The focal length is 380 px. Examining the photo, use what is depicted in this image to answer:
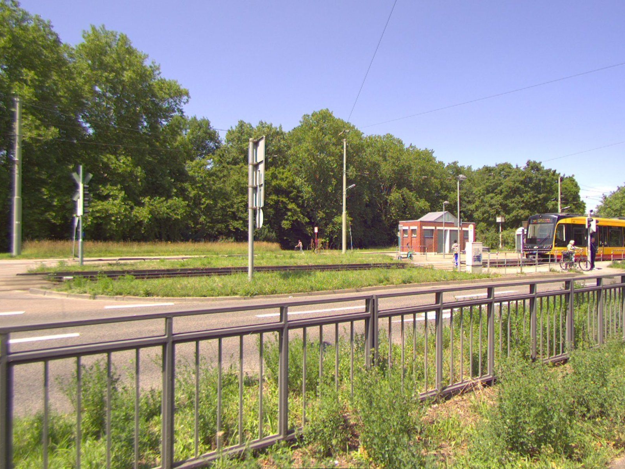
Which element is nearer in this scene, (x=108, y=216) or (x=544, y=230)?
(x=544, y=230)

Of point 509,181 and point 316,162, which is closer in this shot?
point 316,162

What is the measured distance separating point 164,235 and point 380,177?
43.9 m

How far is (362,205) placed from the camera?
69.7 metres

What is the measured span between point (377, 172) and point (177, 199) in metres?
41.6

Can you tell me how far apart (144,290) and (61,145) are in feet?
117

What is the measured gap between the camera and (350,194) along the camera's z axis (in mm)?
64718

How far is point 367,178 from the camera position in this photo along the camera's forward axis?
237 feet

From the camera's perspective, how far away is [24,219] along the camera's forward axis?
108 ft

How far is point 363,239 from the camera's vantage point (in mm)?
73132

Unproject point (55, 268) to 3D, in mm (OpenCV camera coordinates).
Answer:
(-10628, 1346, 16451)

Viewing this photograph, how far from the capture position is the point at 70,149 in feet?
133

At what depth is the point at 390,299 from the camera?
967 centimetres

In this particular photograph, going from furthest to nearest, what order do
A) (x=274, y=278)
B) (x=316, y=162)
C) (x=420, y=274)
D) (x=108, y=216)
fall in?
1. (x=316, y=162)
2. (x=108, y=216)
3. (x=420, y=274)
4. (x=274, y=278)

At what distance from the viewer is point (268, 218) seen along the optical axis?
59.2 metres

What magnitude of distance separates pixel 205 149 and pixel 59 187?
114ft

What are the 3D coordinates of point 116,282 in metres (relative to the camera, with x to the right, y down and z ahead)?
(-5.42, 1.28, 10.92)

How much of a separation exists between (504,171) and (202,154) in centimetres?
5554

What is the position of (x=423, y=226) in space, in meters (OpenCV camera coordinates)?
(11.33, -0.73, 38.76)

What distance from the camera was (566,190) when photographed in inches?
2848

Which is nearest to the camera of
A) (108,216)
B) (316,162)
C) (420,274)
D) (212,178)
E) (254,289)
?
(254,289)

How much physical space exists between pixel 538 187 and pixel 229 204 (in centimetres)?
5202

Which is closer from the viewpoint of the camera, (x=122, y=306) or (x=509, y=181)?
(x=122, y=306)
